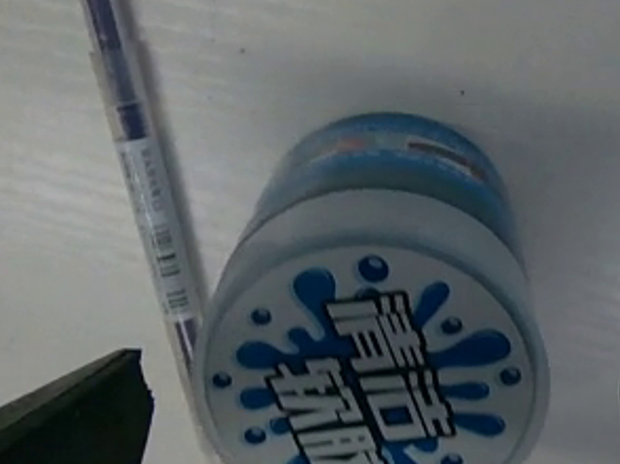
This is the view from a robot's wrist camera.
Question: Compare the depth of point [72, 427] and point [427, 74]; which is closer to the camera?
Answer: point [72, 427]

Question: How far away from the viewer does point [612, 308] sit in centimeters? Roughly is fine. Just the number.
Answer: 21

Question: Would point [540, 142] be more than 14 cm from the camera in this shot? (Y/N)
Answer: Y

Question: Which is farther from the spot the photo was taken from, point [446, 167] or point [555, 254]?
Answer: point [555, 254]

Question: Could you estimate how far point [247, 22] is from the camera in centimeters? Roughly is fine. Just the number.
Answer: 19

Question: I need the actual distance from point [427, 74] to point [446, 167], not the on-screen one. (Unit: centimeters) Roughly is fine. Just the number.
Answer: 3

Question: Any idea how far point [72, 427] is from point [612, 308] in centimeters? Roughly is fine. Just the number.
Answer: 14

